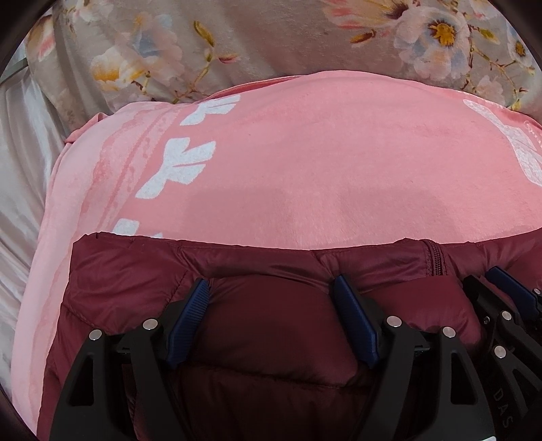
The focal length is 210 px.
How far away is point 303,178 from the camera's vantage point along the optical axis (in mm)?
187

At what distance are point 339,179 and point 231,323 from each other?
5.75 inches

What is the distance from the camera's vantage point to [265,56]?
30.0 centimetres

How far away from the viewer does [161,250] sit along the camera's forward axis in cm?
12.5

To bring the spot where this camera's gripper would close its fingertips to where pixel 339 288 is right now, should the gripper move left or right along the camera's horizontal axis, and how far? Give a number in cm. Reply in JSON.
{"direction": "right", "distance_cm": 3.5}

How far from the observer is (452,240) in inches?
4.58

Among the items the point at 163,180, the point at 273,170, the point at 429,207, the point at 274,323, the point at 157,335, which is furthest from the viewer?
the point at 163,180

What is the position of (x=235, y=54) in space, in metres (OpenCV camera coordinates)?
(-0.068, -0.330, 0.293)

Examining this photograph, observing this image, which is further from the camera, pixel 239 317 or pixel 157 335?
pixel 239 317

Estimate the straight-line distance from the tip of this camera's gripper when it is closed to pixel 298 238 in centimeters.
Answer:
3.7

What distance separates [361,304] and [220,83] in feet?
1.515

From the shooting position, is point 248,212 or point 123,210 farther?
point 123,210

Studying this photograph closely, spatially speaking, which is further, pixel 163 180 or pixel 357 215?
pixel 163 180

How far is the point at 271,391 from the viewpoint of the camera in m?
0.069

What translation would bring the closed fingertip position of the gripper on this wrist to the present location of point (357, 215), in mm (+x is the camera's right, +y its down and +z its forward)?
(66, -44, 20)

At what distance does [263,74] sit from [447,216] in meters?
0.400

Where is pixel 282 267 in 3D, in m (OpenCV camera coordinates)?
(0.006, 0.022, 0.117)

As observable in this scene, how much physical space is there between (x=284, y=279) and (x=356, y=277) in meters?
0.041

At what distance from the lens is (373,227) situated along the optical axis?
0.141 m

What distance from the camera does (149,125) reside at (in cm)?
29.1

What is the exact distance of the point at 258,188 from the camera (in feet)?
0.625

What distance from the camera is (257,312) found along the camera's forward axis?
96 millimetres

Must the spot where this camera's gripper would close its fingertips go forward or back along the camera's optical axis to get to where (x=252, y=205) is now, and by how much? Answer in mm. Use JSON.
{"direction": "forward", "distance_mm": 48}

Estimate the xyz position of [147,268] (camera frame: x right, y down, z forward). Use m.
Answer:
(-0.077, 0.025, 0.113)

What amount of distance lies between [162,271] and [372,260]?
0.124 m

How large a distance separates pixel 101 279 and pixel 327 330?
5.46 inches

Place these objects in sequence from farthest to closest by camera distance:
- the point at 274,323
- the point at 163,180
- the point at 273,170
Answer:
the point at 163,180 > the point at 273,170 > the point at 274,323
